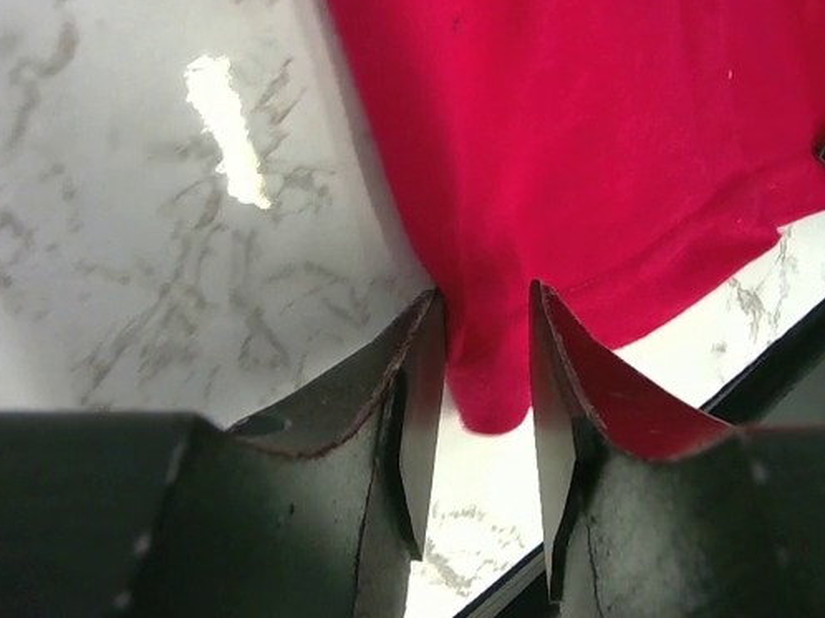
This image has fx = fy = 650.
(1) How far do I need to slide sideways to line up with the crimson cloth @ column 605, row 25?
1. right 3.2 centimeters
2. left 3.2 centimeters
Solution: 1.
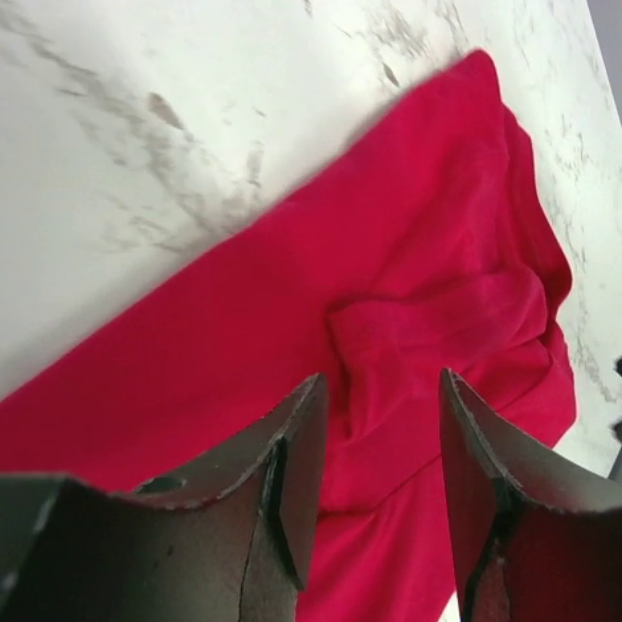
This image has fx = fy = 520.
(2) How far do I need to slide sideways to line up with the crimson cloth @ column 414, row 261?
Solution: Right 1.6 centimeters
